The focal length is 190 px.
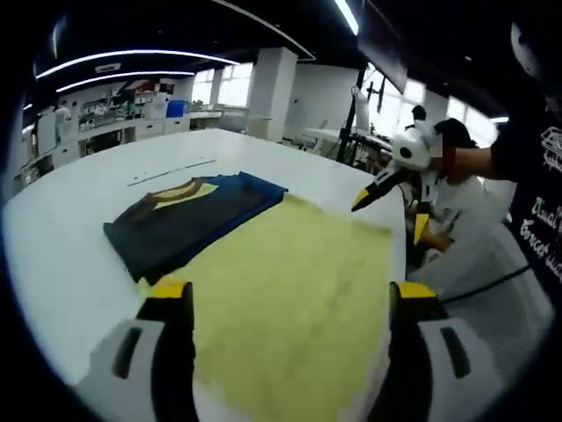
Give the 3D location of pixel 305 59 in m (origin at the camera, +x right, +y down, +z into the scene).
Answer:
(0.442, -4.166, 3.998)

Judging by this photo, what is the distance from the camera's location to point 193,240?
22.9 centimetres

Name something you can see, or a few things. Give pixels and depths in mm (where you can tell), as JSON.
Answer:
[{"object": "garment", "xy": [290, 281], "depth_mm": 214}, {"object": "smooth white counter", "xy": [70, 237]}]

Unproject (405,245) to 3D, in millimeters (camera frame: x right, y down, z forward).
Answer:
(236, 78, 321)

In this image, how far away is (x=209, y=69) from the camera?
16.145 feet

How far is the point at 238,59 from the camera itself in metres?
4.354

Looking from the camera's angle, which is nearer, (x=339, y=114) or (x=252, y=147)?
(x=252, y=147)

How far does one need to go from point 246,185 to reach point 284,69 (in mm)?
4632

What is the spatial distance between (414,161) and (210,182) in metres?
0.417

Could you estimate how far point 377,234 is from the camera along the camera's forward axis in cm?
34.0

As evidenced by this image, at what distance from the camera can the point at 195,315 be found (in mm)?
146

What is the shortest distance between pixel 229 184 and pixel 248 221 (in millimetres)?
143

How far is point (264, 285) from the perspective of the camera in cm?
20.2

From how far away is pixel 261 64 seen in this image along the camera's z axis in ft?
11.981

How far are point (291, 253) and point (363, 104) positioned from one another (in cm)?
96.6

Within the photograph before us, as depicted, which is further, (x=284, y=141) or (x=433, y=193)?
(x=284, y=141)

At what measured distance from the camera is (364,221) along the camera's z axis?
374 mm

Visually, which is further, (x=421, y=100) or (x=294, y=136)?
(x=294, y=136)
